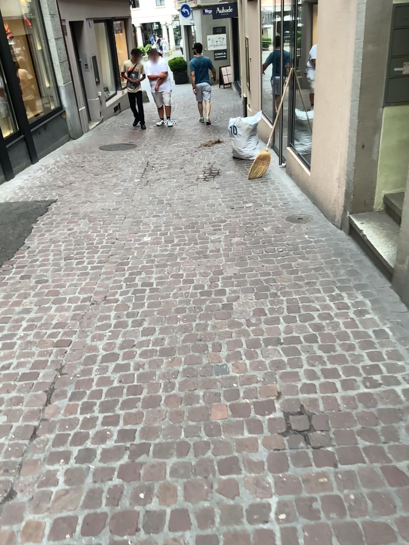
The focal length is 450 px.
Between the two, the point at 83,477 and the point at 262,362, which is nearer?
the point at 83,477

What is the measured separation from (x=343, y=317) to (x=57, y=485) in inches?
72.4

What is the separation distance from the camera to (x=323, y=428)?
2.02 metres

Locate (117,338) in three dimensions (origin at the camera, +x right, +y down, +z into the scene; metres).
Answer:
(-0.54, 0.45, 2.83)

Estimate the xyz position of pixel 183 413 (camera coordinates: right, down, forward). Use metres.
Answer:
(-0.10, 0.71, 2.19)

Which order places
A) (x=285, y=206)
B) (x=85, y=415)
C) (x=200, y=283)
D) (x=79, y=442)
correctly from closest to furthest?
(x=79, y=442)
(x=85, y=415)
(x=200, y=283)
(x=285, y=206)

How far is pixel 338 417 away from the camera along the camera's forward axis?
207 cm

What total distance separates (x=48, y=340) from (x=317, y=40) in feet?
11.6

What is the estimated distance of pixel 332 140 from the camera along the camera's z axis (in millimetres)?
4004

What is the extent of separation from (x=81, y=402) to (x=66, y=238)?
2.48 m

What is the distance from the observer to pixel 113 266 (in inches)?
151

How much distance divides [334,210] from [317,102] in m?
1.12

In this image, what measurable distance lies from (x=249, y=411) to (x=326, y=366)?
52cm

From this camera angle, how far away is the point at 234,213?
15.7ft

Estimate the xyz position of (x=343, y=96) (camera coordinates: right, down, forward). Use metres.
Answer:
(1.10, -1.35, 3.57)

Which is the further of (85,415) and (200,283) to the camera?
(200,283)

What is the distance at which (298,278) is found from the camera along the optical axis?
10.9 ft

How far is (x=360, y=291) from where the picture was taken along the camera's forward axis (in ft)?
10.1

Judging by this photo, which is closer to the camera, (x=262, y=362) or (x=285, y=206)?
(x=262, y=362)

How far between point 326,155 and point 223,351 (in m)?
2.50

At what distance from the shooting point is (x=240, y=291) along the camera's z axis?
10.6 feet

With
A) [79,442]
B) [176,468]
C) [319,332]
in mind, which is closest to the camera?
[176,468]

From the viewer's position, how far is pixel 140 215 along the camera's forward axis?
195 inches
